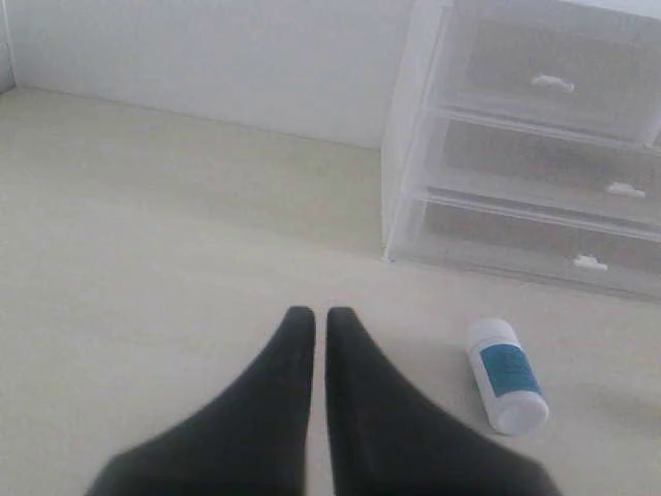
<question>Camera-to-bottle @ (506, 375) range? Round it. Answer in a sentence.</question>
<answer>The camera is separated from the bottle @ (506, 375) by 0.33 m.</answer>
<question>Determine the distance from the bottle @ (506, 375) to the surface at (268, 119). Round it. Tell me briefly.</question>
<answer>Straight-line distance, the bottle @ (506, 375) to the surface at (268, 119): 0.47 m.</answer>
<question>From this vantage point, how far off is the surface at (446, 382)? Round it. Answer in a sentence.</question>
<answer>The scene depth at the surface at (446, 382) is 0.36 m.</answer>
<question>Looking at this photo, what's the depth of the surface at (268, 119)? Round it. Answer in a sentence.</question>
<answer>The surface at (268, 119) is at a depth of 0.68 m.</answer>
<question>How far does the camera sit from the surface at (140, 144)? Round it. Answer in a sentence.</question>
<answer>In camera coordinates, the surface at (140, 144) has a depth of 0.60 m.</answer>
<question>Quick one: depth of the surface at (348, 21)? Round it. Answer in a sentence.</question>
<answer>The camera sees the surface at (348, 21) at a depth of 0.60 m.</answer>
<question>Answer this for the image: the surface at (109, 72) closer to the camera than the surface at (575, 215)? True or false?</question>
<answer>false</answer>
